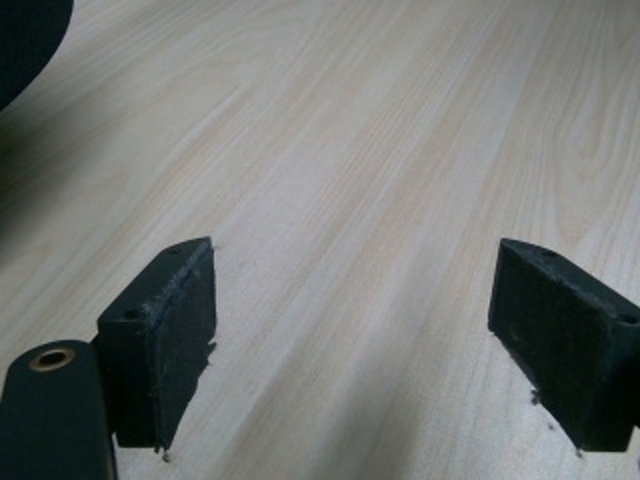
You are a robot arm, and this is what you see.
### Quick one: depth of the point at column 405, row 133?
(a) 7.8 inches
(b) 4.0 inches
a

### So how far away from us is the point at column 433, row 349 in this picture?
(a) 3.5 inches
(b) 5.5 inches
b

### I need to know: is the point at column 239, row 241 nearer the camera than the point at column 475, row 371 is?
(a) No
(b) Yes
a

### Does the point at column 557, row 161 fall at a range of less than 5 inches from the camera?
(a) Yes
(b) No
b

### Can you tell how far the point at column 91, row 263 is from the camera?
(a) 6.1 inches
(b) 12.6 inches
a

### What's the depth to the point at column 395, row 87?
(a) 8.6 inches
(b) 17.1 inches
a

